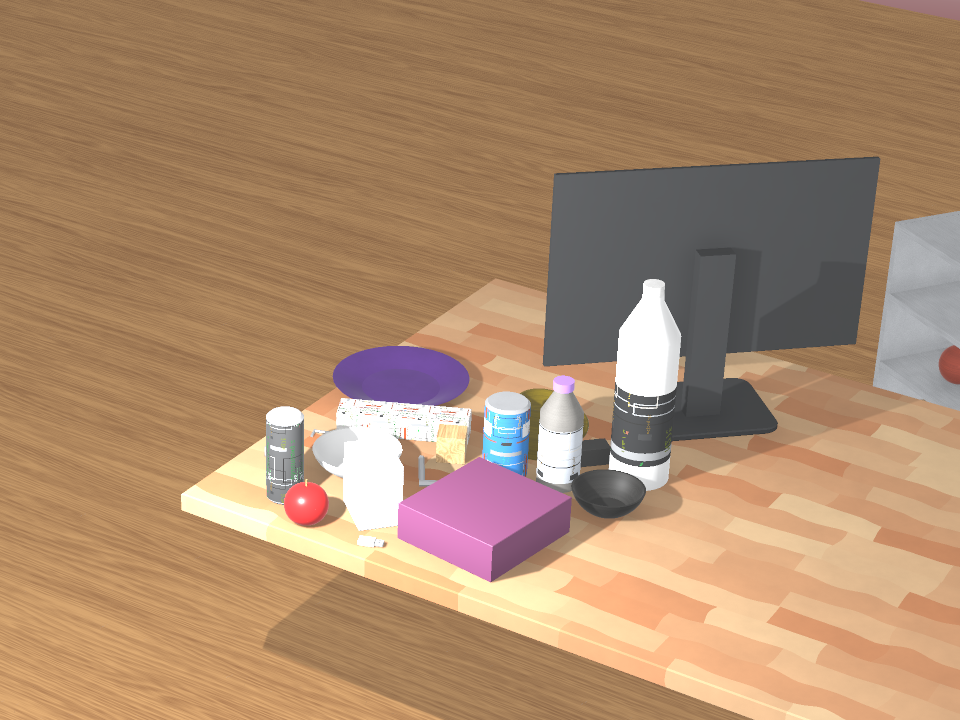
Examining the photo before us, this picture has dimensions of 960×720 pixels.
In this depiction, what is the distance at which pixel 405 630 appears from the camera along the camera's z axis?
3987mm

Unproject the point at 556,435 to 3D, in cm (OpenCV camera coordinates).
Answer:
(10.9, 10.7, 311.2)

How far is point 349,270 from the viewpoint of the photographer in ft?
17.581

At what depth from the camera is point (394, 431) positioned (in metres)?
3.271

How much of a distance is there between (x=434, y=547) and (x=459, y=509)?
0.203 feet

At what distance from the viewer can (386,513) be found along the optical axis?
3040 mm

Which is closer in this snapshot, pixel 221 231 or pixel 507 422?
pixel 507 422

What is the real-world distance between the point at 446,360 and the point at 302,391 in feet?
4.474

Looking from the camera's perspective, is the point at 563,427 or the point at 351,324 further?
the point at 351,324

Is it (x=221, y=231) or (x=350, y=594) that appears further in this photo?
(x=221, y=231)

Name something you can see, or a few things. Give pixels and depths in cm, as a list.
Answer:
- can [284,451]: 305.0 cm
- block [595,452]: 321.6 cm

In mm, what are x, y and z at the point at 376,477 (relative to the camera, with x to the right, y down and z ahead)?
(-142, 161, 3008)

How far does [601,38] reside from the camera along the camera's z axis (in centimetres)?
699.8

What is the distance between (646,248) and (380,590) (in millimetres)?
1138

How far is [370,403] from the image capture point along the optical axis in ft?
10.799

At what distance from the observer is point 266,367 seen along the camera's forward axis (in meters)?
4.885

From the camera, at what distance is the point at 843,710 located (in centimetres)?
271.1

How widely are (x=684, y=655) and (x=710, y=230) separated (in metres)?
0.725
